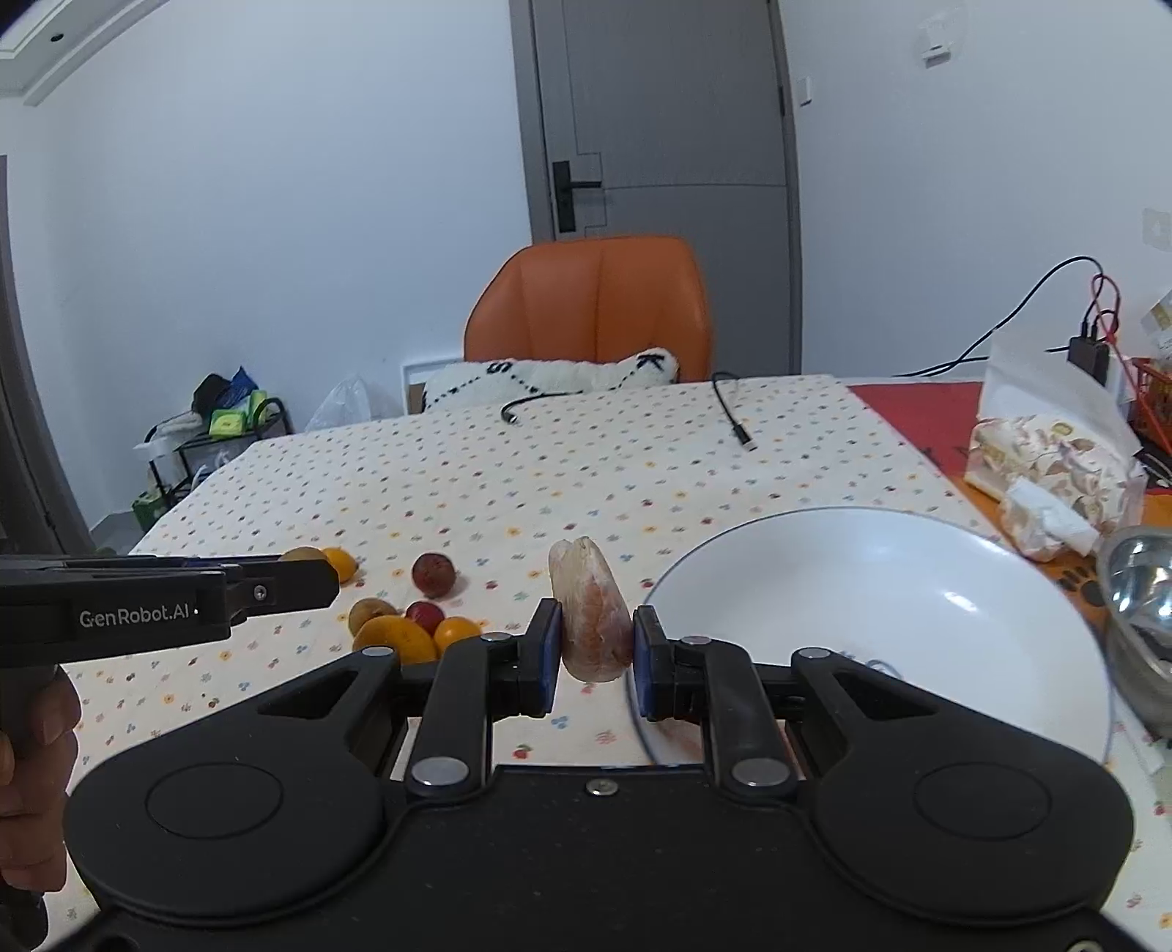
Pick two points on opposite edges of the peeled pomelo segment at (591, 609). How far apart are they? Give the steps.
Physical size ≈ 1.5 cm
Edge pixels: (562, 614), (626, 604)
Size in the image = √((626 - 562)² + (614 - 604)²) = 65 px
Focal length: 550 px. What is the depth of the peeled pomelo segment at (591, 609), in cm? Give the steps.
Distance = focal length · physical size / size in the image = 550 · 1.5 / 65 = 12.7 cm
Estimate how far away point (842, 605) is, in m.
0.247
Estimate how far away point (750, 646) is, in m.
0.234
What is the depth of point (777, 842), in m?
0.045
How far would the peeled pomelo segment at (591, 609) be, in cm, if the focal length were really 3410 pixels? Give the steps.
Distance = focal length · physical size / size in the image = 3410 · 1.5 / 65 = 78.7 cm
